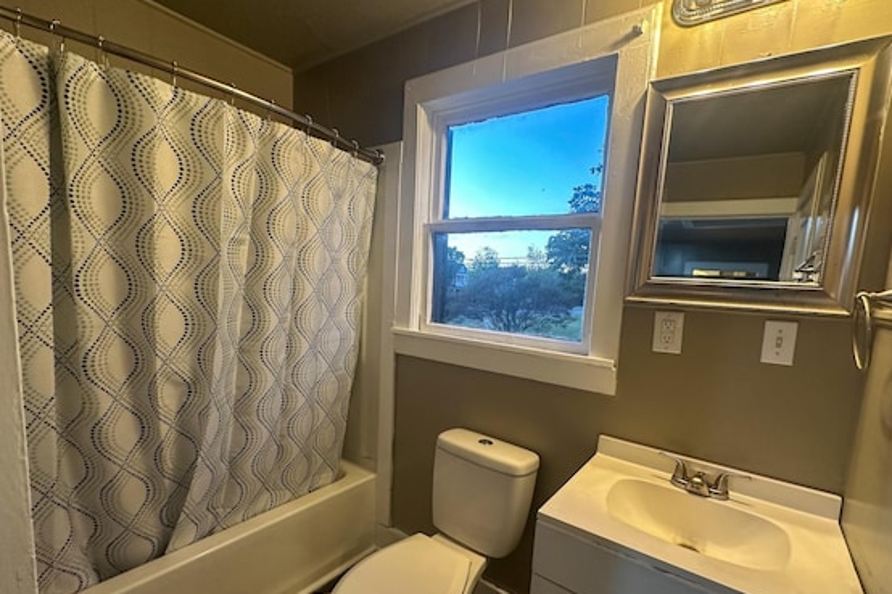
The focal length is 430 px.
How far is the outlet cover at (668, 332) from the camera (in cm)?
126.6
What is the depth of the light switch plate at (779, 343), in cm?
112.4
